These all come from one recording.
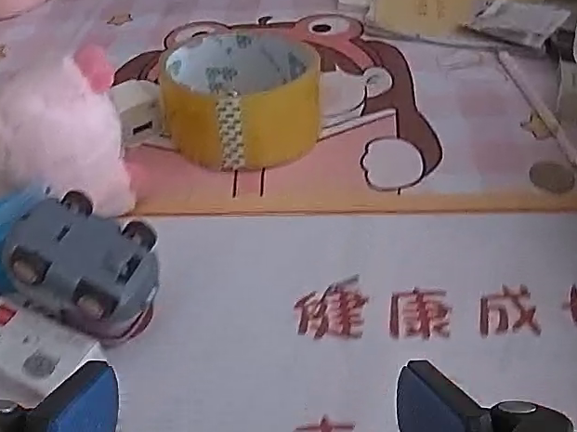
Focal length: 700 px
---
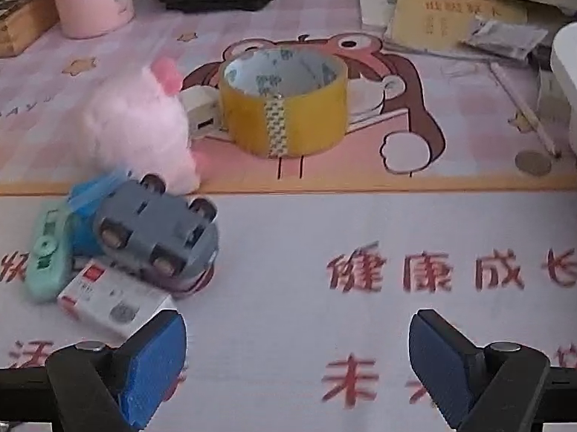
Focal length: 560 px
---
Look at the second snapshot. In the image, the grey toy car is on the left.
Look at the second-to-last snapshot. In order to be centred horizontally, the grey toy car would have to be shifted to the right.
